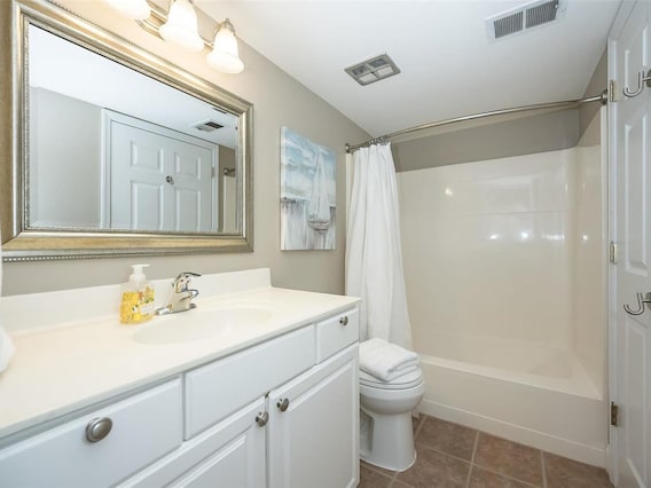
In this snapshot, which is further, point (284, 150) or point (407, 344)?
point (407, 344)

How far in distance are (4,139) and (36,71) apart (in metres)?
0.23

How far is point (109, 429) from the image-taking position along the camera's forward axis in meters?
0.51

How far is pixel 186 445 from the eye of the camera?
0.65 meters

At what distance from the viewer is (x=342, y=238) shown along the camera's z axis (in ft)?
7.25

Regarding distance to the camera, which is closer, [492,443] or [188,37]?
[188,37]

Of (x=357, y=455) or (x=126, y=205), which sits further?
(x=357, y=455)

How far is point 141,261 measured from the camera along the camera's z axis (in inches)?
41.6

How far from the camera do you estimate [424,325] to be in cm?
260

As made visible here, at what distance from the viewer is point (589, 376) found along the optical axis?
162cm

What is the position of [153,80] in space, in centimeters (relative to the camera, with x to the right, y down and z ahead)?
(-66, -62, 110)

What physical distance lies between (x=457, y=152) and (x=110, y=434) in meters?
2.71

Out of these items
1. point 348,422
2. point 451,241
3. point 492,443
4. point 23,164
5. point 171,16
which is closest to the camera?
point 23,164

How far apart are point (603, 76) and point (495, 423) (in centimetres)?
199

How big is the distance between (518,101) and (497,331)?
1.73 m

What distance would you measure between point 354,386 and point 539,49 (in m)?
1.89

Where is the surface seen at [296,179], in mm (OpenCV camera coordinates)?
(-169, -383, 1697)

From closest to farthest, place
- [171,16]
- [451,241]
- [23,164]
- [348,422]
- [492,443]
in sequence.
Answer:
[23,164]
[171,16]
[348,422]
[492,443]
[451,241]

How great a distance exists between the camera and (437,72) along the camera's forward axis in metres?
1.66

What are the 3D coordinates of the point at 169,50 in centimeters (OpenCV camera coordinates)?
(-62, -76, 114)

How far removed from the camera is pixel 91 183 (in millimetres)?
950

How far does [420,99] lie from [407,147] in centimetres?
74

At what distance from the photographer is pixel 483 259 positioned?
7.68 ft
